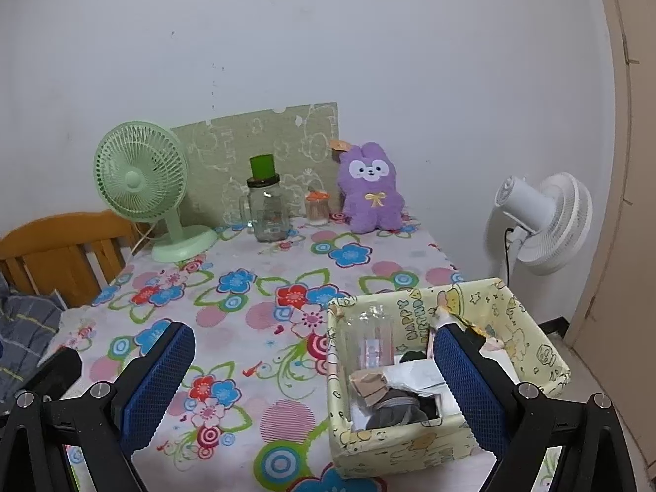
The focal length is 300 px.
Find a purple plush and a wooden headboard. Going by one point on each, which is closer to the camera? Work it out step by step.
Purple plush: at (366, 175), depth ≈ 65.1 cm
Wooden headboard: at (59, 246), depth ≈ 76.7 cm
Compare the depths: 65.1 < 76.7
Closer to the camera: purple plush
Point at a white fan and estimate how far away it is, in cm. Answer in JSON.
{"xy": [552, 215], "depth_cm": 58.8}
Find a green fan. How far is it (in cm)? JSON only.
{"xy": [139, 160], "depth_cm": 49.3}
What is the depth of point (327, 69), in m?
0.64
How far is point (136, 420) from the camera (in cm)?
6.1
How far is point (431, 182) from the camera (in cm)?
76.6
